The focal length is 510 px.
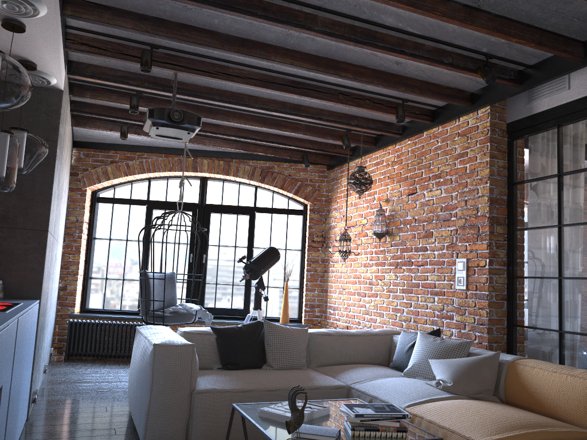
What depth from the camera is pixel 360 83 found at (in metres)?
3.91

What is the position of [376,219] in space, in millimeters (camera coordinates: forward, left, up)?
(5355, -873, 38)

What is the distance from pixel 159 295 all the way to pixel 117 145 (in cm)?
245

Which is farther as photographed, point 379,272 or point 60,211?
point 379,272

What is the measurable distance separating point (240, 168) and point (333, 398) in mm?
3892

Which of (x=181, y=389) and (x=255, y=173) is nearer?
(x=181, y=389)

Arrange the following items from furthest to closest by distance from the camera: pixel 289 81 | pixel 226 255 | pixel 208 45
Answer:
1. pixel 226 255
2. pixel 289 81
3. pixel 208 45

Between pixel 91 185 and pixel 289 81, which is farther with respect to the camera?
pixel 91 185

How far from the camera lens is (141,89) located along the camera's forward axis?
4286mm

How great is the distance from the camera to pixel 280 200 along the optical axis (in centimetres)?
4503

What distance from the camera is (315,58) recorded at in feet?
12.2

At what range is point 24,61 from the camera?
332 centimetres

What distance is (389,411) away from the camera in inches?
90.8

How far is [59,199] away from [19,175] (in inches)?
56.9

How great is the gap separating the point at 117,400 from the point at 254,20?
3.21m

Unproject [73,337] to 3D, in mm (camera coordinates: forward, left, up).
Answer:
(6100, 2638, -1367)

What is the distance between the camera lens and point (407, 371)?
375 centimetres

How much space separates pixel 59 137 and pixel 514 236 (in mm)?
3654

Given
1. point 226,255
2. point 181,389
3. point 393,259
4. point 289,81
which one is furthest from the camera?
point 226,255

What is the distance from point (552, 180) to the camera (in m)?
3.75

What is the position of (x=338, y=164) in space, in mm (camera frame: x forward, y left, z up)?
(6491, -575, 748)

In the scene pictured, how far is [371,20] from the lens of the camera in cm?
321

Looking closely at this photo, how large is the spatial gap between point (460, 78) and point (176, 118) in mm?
2231
